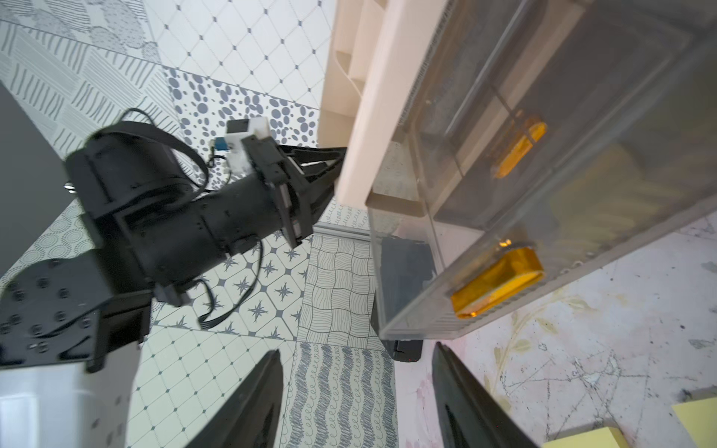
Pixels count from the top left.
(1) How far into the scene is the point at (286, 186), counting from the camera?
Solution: 8.2 in.
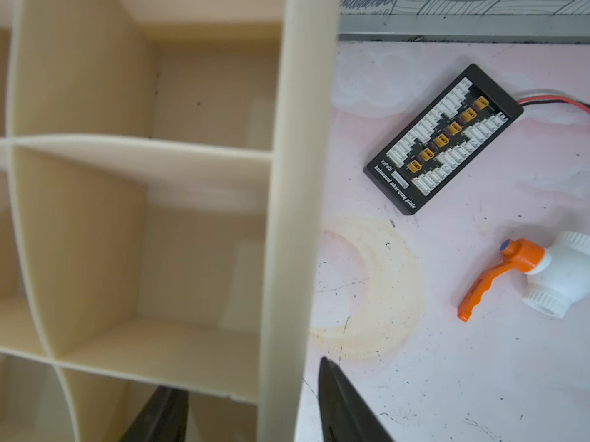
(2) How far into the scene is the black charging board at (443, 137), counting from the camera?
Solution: 12.4 in.
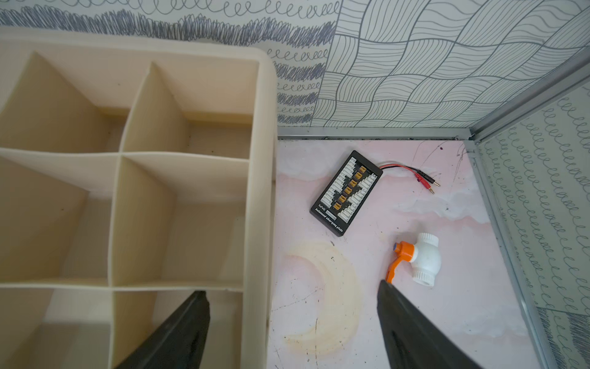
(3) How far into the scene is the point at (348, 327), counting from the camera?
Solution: 12.5 in.
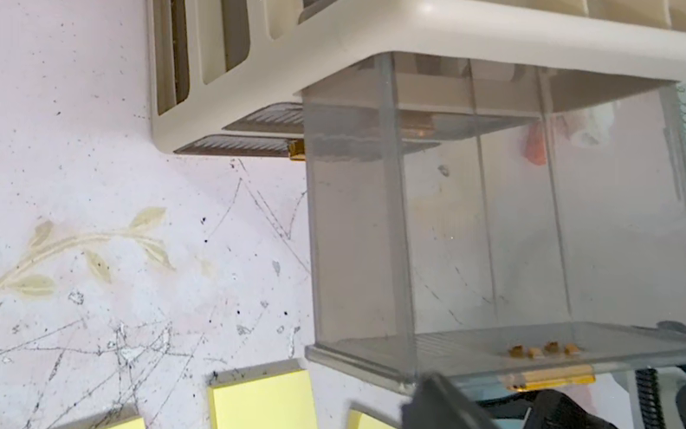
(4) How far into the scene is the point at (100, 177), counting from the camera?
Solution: 14.9 in.
